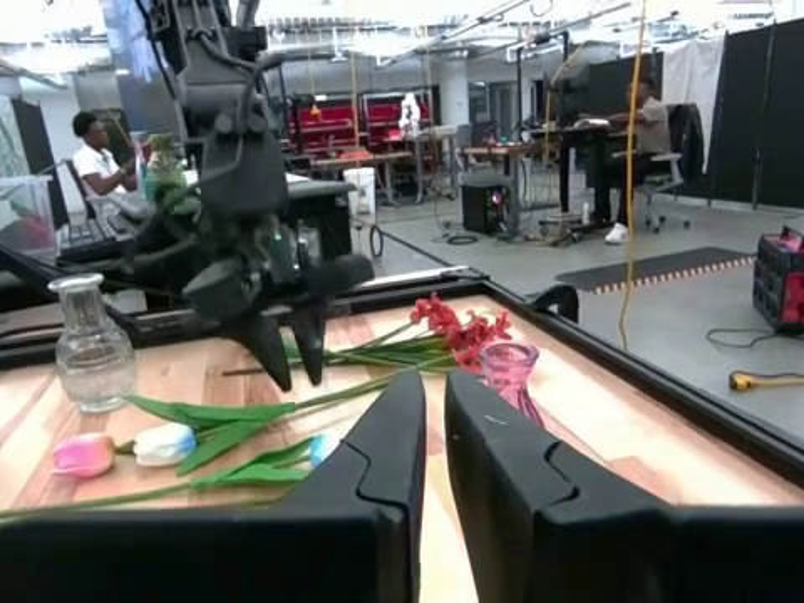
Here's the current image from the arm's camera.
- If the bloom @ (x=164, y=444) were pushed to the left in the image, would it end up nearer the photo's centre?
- No
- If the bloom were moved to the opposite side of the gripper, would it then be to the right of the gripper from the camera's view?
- Yes
